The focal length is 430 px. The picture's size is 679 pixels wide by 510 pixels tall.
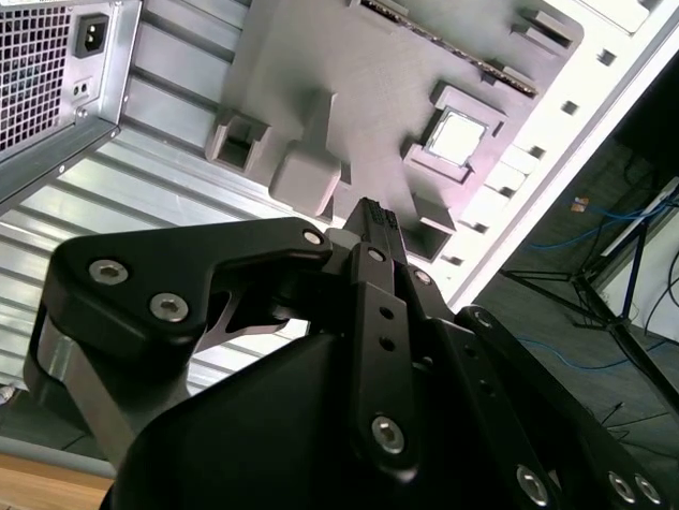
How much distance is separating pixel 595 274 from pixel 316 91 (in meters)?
1.330

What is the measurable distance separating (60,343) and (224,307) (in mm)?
34

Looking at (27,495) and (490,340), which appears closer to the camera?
(490,340)

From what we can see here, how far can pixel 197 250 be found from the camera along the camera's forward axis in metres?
0.091

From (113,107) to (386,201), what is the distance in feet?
0.743

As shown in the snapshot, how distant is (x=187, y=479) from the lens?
53 mm

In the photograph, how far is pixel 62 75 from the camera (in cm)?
25.1

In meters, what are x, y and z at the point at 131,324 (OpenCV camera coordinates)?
(-0.034, 0.011, 0.068)

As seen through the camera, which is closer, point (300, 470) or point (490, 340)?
point (300, 470)

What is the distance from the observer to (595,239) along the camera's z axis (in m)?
1.377

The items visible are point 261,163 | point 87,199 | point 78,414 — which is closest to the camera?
point 78,414

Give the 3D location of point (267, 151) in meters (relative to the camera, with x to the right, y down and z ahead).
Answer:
(-0.058, -0.083, 0.341)

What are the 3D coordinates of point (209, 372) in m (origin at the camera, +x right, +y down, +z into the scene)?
(-0.149, 0.135, 0.488)

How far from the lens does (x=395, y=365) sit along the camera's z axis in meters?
0.081

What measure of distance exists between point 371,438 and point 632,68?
1.209ft

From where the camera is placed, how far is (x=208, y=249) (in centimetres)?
9.3

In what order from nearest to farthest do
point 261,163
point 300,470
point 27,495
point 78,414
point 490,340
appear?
point 300,470
point 78,414
point 490,340
point 261,163
point 27,495

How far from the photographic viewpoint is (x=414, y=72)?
0.308m

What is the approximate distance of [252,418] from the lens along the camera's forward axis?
0.212ft

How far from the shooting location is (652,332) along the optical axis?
1432 mm

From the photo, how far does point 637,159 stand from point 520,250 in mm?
418

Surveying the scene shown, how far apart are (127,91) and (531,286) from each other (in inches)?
47.29

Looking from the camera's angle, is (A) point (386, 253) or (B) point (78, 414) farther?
(A) point (386, 253)
